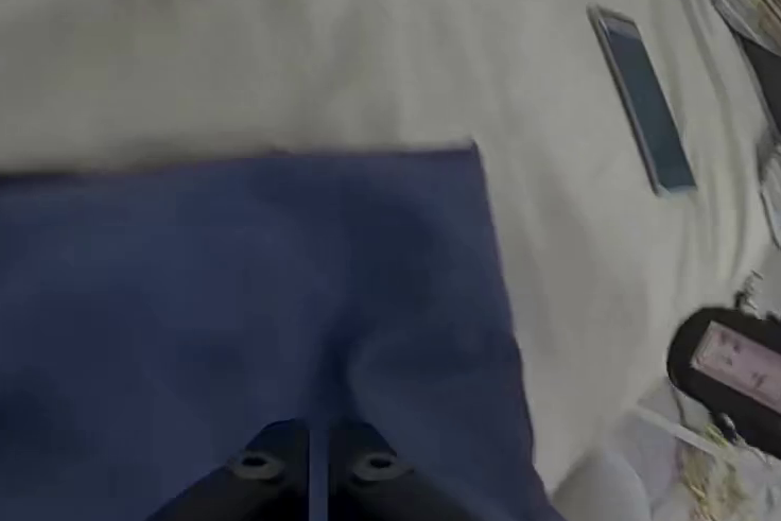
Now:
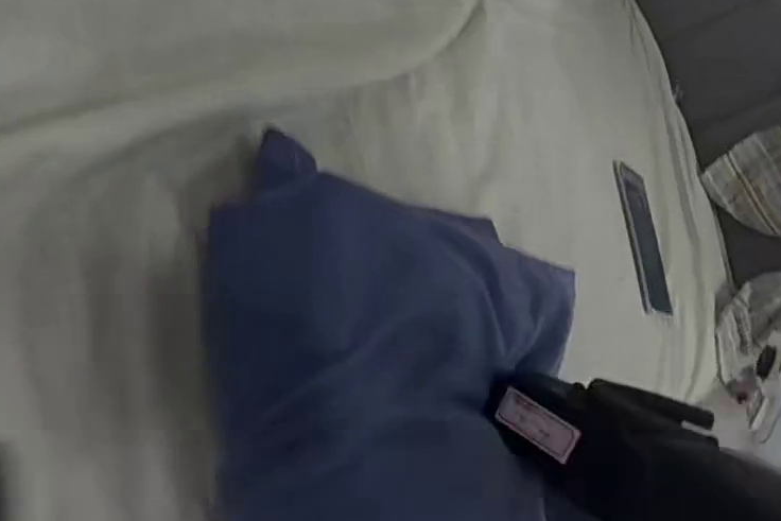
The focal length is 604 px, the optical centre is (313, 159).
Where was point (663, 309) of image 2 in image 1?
[681, 183]
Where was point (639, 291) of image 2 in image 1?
[642, 168]
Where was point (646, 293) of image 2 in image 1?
[654, 168]
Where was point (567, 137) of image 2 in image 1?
out of view
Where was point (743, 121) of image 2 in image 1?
out of view
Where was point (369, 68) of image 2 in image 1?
out of view
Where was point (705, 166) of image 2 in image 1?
out of view
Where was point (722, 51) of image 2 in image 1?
out of view
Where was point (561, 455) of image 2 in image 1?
out of view
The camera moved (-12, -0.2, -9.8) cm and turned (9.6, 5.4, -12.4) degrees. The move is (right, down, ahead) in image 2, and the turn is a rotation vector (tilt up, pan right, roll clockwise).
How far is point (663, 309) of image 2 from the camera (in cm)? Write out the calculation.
In image 1: (681, 183)
Lens distortion: too large to triangulate
Depth ≈ 54.5 cm
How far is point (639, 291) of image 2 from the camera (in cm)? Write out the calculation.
In image 1: (642, 168)
Lens distortion: too large to triangulate
Depth ≈ 52.4 cm
